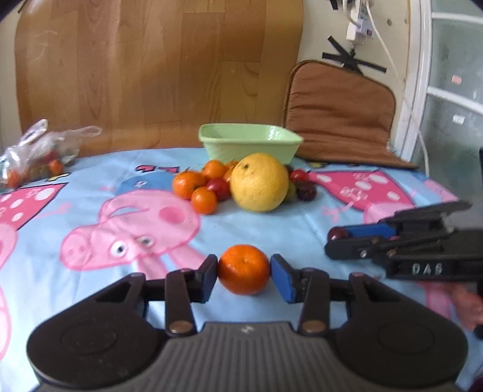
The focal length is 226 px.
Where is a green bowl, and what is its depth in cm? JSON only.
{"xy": [251, 143], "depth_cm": 32.2}
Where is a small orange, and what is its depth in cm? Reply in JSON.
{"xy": [243, 268], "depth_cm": 13.8}
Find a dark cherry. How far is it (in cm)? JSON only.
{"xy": [336, 233], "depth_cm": 18.7}
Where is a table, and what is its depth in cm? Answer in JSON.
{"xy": [91, 272], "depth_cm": 15.7}
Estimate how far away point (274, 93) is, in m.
0.48
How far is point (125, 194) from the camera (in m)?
0.27
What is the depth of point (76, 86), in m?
0.36
